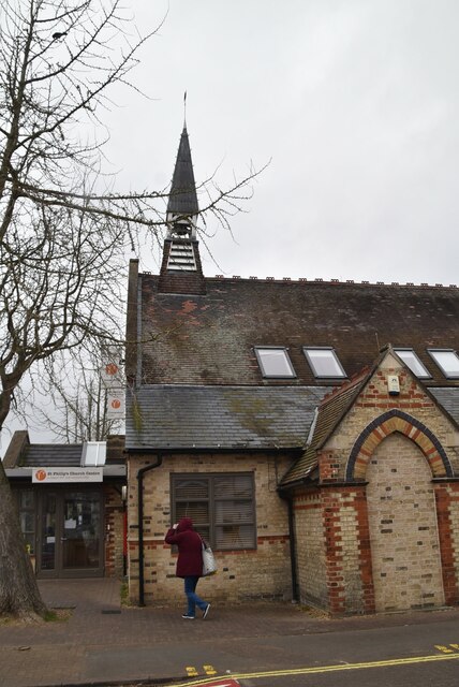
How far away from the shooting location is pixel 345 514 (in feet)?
36.7

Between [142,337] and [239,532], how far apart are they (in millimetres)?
5733

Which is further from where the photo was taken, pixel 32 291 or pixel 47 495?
pixel 47 495

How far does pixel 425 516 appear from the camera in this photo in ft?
38.3

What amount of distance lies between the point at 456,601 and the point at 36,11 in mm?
11913

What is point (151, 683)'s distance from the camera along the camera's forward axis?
6.93 m

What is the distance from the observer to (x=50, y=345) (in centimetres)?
1111

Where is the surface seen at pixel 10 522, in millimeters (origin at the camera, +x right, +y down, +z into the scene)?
(-3846, 3132, 10797)

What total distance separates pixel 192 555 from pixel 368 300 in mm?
11770

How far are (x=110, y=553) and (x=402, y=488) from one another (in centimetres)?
1028

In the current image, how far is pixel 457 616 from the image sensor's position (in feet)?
34.3

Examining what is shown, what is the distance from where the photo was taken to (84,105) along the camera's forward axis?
839cm

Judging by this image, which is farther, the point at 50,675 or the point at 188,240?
the point at 188,240

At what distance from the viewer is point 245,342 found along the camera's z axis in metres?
16.8

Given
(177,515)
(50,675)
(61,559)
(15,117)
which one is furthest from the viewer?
(61,559)

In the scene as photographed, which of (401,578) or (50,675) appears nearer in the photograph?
(50,675)

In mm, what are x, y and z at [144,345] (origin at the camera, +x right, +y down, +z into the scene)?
(-2182, 41, 15758)

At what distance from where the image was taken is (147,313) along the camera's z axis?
687 inches

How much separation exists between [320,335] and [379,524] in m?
7.20

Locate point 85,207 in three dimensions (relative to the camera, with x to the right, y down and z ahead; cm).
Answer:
(-196, -184, 836)

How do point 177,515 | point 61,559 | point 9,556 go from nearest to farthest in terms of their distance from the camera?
point 9,556, point 177,515, point 61,559

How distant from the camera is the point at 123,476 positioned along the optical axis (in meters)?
18.4

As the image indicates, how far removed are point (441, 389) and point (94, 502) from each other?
35.3ft
